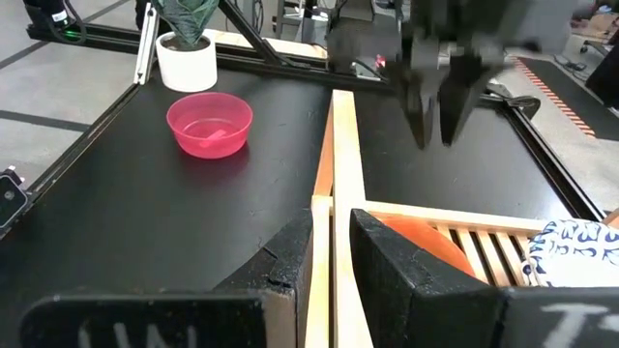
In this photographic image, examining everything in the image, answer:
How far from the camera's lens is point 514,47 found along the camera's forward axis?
223 mm

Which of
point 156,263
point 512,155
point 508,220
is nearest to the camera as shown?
point 156,263

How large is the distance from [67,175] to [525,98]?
0.844 m

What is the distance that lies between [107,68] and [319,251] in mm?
3031

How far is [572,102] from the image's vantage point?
2916 millimetres

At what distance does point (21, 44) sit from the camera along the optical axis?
108.01 inches

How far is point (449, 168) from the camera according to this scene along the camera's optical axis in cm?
50.4

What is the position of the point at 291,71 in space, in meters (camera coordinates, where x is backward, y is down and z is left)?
(-0.673, -0.222, 0.038)

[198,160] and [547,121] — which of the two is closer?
[198,160]

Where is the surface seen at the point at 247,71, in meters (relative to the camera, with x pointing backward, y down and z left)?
(-0.669, -0.221, 0.132)

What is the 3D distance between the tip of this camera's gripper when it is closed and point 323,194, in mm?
285

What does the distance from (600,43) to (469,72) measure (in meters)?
5.650

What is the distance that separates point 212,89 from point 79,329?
0.615 meters

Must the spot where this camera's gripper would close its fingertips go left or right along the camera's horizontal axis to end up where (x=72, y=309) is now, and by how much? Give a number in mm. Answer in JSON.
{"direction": "left", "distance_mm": 37}

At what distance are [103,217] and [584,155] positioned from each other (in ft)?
9.701

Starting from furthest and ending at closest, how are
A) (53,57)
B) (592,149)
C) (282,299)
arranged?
(53,57) > (592,149) > (282,299)

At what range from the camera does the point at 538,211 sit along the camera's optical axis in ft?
1.496

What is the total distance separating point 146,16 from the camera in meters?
0.607

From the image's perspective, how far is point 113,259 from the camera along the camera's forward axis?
32.3cm

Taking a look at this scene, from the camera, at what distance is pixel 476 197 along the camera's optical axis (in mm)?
461

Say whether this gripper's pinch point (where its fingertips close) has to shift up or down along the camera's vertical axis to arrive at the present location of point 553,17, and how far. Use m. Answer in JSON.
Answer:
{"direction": "up", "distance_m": 0.126}

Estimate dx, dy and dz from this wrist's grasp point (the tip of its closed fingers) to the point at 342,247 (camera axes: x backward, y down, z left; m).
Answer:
(-0.060, 0.020, -0.007)

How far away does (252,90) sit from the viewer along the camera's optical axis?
614 millimetres

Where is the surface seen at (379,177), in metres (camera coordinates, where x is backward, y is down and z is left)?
(-0.469, 0.003, -0.104)

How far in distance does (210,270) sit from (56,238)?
17.0 cm

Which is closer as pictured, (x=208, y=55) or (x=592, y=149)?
(x=208, y=55)

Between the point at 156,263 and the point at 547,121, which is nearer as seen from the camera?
the point at 156,263
